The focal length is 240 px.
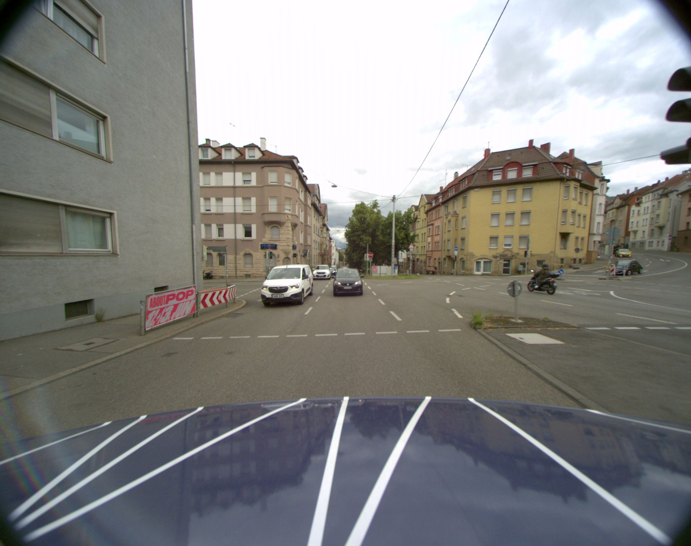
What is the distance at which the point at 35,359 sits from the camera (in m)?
4.52

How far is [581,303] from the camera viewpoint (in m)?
9.44

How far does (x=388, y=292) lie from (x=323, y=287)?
661 centimetres

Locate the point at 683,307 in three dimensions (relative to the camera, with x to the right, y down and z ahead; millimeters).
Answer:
(12607, 1183, 9075)

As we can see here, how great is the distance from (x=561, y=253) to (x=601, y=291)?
939 inches

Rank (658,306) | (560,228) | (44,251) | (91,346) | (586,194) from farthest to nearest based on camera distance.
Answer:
1. (586,194)
2. (560,228)
3. (658,306)
4. (44,251)
5. (91,346)

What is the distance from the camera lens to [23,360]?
14.5 ft

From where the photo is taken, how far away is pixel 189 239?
419 inches

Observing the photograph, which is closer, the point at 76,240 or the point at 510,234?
the point at 76,240

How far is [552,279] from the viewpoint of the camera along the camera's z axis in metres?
12.6

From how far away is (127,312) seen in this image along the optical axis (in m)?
7.69

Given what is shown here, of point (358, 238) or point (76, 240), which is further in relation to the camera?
point (358, 238)

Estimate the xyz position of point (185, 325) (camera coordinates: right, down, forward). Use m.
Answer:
(-4.92, 1.51, 7.40)

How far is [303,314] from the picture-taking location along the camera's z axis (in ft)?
30.4

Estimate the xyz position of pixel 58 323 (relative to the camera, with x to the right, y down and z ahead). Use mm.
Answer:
(-6928, 1151, 5831)

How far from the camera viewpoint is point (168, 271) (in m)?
9.37

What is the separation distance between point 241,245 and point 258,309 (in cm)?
2170

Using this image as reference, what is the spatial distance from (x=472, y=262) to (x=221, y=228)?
115ft

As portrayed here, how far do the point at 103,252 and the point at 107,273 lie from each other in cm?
64

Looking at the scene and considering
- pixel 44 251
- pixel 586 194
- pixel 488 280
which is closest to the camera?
pixel 44 251

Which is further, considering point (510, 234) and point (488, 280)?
point (510, 234)

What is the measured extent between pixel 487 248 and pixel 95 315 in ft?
130

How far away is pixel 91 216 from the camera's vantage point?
667 cm
